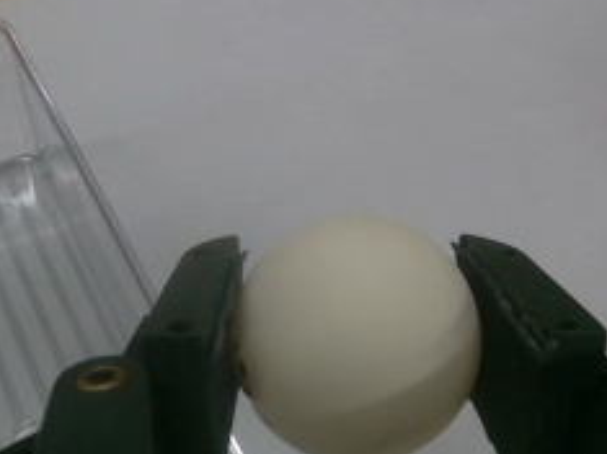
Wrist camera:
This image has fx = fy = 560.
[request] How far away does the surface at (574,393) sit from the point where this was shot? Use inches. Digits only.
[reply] 2.8
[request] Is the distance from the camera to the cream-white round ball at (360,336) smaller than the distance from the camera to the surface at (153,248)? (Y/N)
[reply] Y
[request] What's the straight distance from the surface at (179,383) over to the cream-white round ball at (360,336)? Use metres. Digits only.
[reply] 0.025
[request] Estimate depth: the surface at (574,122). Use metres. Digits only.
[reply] 0.357
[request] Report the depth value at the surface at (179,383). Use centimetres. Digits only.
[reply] 7.2
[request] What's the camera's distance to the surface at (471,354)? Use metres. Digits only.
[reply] 0.084
